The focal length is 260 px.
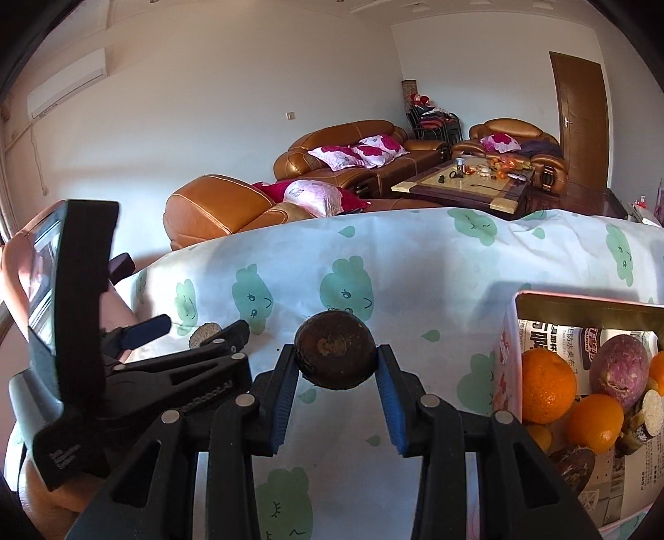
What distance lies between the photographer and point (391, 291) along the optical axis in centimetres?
19.8

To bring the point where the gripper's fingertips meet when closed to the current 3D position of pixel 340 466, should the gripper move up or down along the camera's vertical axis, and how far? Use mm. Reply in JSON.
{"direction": "down", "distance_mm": 67}

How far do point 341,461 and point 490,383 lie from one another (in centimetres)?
10.8

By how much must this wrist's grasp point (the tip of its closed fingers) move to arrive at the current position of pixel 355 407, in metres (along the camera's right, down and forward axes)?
(0.012, 0.041, 0.021)

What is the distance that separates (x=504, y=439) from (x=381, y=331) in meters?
0.148

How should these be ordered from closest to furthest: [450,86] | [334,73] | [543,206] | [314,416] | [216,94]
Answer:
[314,416] < [216,94] < [543,206] < [334,73] < [450,86]

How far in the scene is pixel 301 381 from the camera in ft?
0.573

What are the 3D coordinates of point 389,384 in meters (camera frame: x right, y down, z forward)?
(0.020, 0.037, 0.089)

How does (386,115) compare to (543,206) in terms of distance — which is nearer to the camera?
(543,206)

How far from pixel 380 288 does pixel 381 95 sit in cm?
411.0

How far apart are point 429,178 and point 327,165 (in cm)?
104.3

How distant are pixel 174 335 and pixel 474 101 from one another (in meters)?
4.501

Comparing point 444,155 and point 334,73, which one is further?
point 444,155

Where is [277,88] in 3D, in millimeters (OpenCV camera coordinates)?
(-604, -2094, 2054)

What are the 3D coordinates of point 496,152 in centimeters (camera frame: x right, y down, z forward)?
(199.7, -165.3, 236.3)

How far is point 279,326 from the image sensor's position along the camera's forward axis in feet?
0.727

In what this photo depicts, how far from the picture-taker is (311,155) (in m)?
2.222

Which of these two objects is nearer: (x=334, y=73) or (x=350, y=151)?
(x=350, y=151)

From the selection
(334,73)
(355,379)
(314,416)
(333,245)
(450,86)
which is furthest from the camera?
(450,86)

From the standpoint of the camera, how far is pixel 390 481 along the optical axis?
0.107 m

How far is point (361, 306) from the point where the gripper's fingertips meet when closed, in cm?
8.4

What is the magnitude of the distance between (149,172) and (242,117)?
1023 millimetres

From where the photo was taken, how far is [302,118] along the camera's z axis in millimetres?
2401

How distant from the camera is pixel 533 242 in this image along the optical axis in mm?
160

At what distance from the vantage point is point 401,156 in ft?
8.405

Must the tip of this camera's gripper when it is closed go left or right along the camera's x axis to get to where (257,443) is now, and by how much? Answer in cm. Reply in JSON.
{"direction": "left", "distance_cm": 2.3}

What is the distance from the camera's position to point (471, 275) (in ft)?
0.580
